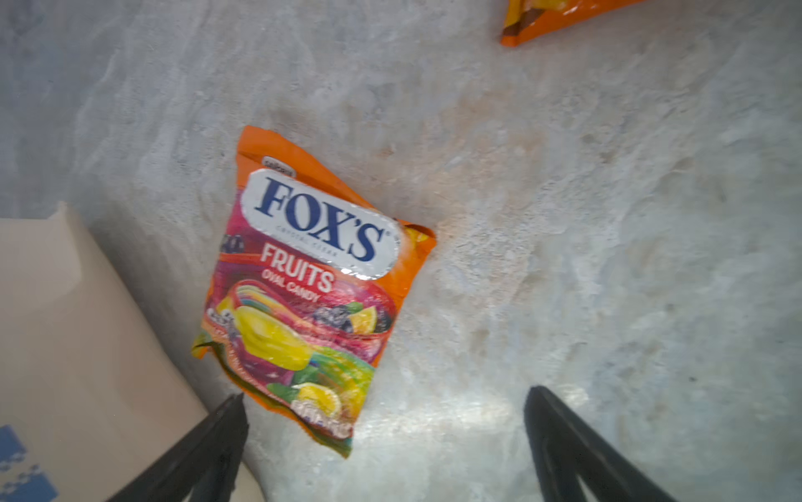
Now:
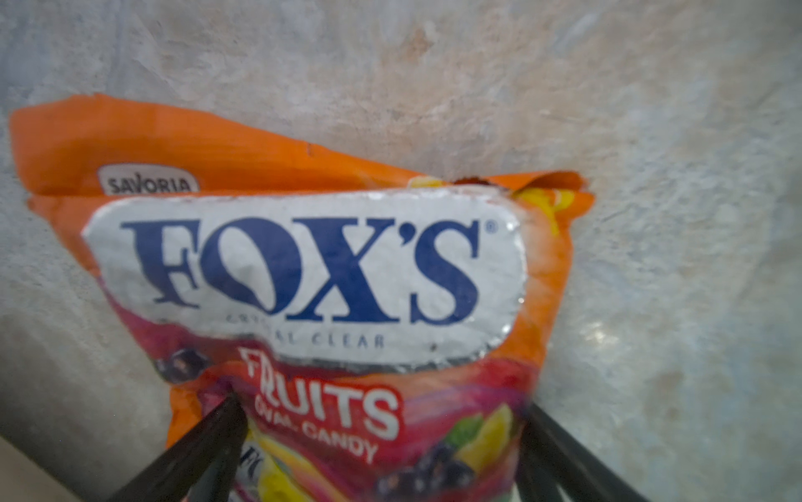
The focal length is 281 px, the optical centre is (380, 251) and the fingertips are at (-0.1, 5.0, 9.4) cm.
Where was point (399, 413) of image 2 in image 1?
[332, 283]
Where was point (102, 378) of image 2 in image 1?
[193, 281]
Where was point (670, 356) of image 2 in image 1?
[483, 321]
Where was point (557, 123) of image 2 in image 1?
[441, 198]
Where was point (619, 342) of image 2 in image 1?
[460, 309]
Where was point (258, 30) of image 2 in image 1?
[319, 128]
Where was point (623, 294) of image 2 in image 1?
[463, 284]
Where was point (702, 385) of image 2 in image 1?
[497, 339]
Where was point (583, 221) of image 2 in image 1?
[448, 245]
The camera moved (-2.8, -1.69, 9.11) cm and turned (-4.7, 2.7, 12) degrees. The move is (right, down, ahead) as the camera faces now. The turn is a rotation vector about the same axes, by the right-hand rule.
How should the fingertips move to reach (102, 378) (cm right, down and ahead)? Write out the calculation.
Same point in image 1: (193, 281)
Lens distortion: small
Without the rotation = (193, 281) rotated by (4.7, -2.7, -12) degrees = (184, 299)
Shift in x = 184 - 102 = 82 px
Pixels from centre = 184 - 380 = -196 px
Depth = (focal length * move right - pixels from centre * move ahead) / shift = (281 * (-2.8) - (-196) * 9.11) / 82 = (-786.8 - (-1785.56)) / 82 = 998.76 / 82 = 12.2 cm
Right of the camera ≈ -12.1 cm
Down from the camera ≈ 5.2 cm
From the fingertips = (right, down, depth) - fingertips = (-12.1, 5.2, 12.2) - (-0.1, 5.0, 9.4) = (-12.0, 0.2, 2.8) cm
Would the fingertips close on that exact spot? no
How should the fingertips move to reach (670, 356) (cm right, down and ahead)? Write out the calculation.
Same point in image 1: (483, 321)
Lens distortion: small
Without the rotation = (483, 321) rotated by (4.7, -2.7, -12) degrees = (477, 275)
Shift in x = 477 - 670 = -193 px
Pixels from centre = 477 - 380 = 97 px
Depth = (focal length * move right - pixels from centre * move ahead) / shift = (281 * (-2.8) - 97 * 9.11) / (-193) = (-786.8 - 883.67) / (-193) = -1670.47 / (-193) = 8.7 cm
Right of the camera ≈ 9.1 cm
Down from the camera ≈ 3.0 cm
From the fingertips = (right, down, depth) - fingertips = (9.1, 3.0, 8.7) - (-0.1, 5.0, 9.4) = (9.2, -2.0, -0.7) cm
Would the fingertips close on that exact spot? no
